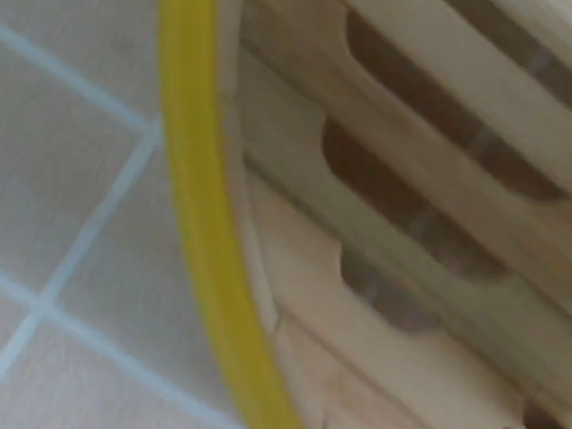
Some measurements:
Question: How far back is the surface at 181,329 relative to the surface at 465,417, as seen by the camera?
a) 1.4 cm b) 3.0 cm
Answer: b)

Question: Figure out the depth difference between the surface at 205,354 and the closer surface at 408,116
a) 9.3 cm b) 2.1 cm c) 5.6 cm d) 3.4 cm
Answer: d)

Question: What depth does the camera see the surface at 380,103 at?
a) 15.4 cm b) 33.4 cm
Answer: a)

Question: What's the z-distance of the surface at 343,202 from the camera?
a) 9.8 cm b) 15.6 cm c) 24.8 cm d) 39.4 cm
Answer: b)

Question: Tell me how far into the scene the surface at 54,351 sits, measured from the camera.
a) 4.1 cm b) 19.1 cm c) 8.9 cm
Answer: b)

